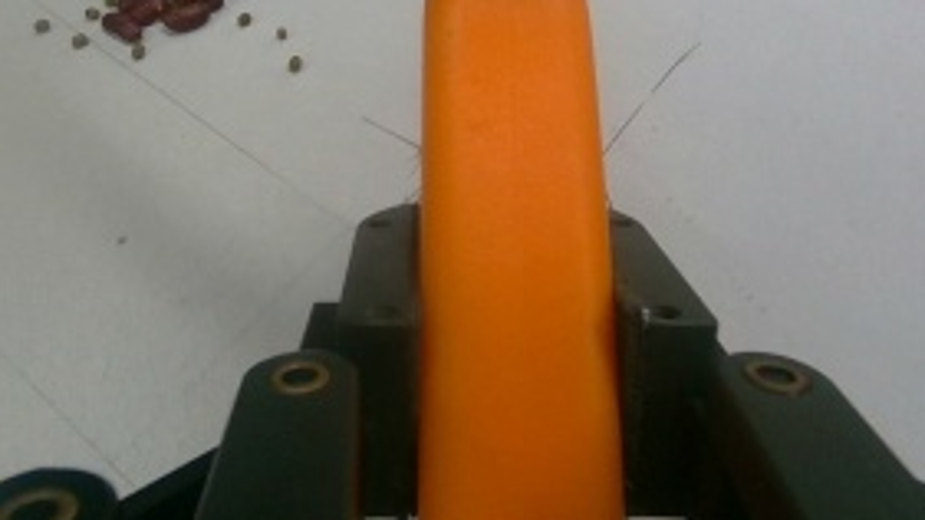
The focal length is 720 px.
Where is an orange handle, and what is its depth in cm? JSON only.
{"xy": [521, 498], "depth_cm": 7.6}
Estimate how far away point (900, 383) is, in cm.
20.4
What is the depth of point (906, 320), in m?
0.21
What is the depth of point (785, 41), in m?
0.27
